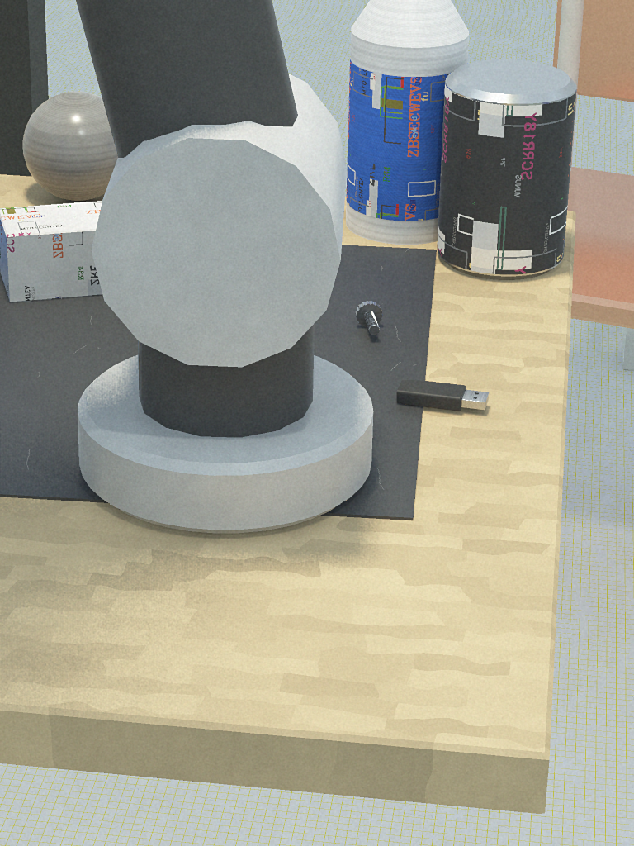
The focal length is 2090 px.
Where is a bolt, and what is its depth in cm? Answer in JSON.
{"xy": [369, 316], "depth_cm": 111.8}
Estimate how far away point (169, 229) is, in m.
0.871
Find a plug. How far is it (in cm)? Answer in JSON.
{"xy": [440, 396], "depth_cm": 103.8}
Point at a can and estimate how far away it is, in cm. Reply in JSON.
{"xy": [505, 168], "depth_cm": 116.2}
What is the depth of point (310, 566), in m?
0.904
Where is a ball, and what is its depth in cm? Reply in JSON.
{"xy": [70, 146], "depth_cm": 125.5}
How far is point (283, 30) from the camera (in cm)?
489.4
